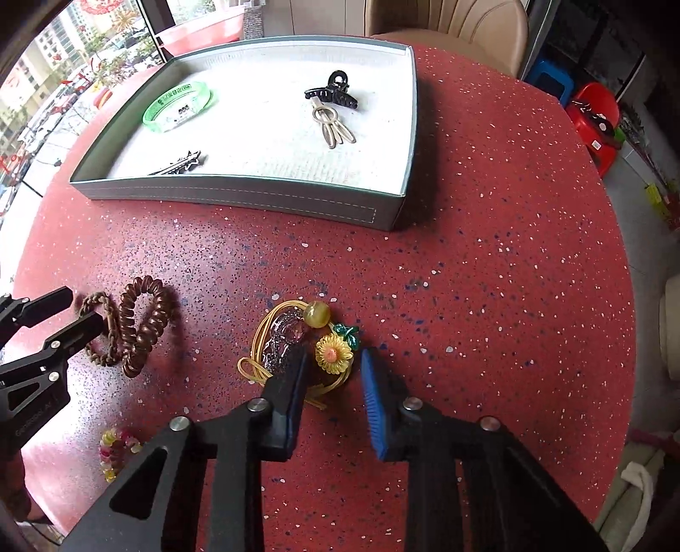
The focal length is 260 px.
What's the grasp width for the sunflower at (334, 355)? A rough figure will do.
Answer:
0.02 meters
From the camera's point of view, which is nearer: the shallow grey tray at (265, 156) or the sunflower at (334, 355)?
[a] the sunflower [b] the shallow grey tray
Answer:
a
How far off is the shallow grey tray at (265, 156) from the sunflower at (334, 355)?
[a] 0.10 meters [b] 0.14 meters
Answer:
b
